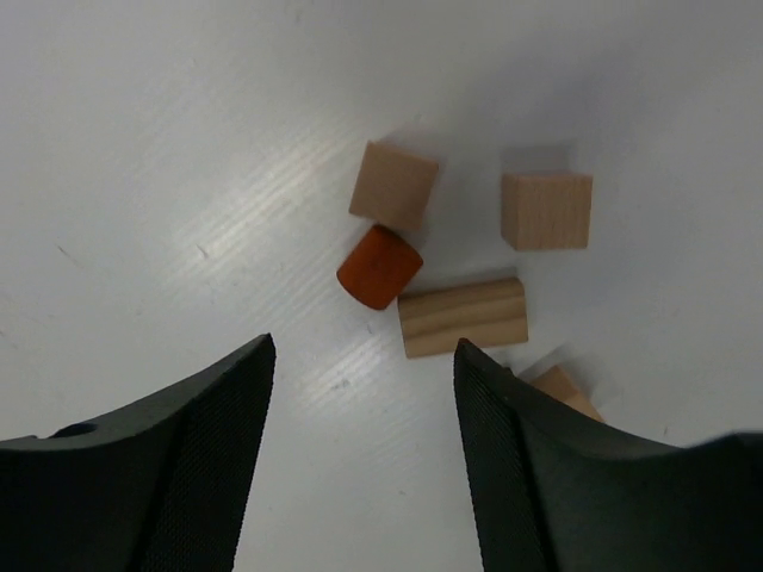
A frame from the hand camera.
Before I do anything, I need to know how wide the tan cube at (396, 179) is. In cm, please. 3.0 cm
what's the real distance the reddish-brown block at (377, 271) to the tan cube at (396, 179)
In cm, please. 4.0 cm
Does the reddish-brown block at (377, 271) measure wider than 1 cm across? Write 1 for yes and 0 for no. 1
